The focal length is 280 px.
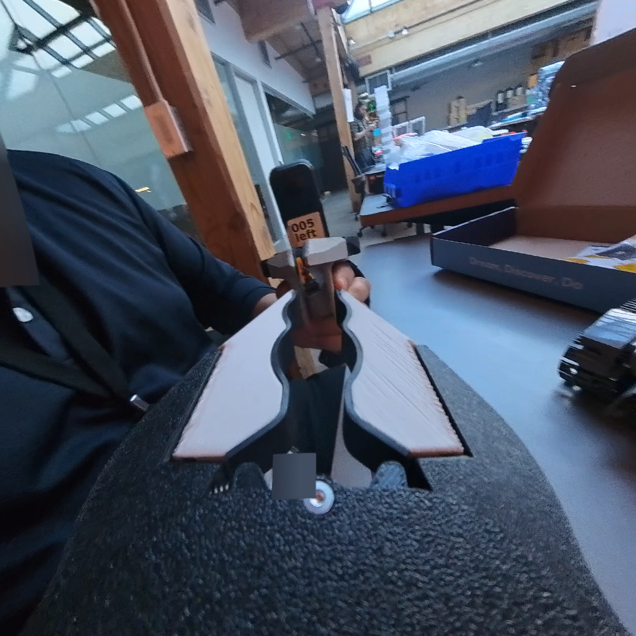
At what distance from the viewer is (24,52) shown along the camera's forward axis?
7.157 ft

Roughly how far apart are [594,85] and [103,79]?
376.0 cm

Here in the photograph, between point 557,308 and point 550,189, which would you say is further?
point 550,189

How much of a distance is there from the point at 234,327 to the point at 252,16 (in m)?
5.594

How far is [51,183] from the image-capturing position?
285 mm

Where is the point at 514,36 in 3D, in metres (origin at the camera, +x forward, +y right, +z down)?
(4.830, 3.426, -4.893)

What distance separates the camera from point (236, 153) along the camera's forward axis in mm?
887

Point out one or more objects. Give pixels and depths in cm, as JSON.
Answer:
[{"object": "open cardboard box", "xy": [525, 263], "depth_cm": 36.8}]

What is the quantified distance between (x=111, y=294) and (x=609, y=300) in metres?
0.522

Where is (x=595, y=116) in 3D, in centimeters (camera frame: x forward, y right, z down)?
(47.7, 48.0, -34.9)

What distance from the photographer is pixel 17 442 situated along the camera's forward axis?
16.9 cm

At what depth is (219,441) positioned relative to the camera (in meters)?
0.065

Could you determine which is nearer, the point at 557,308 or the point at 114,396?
the point at 114,396

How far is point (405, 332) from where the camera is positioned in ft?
1.265

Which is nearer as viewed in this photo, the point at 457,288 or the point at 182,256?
the point at 182,256

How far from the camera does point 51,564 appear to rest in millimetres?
170

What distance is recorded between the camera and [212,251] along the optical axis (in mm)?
962

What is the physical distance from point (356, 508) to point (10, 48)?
3714mm
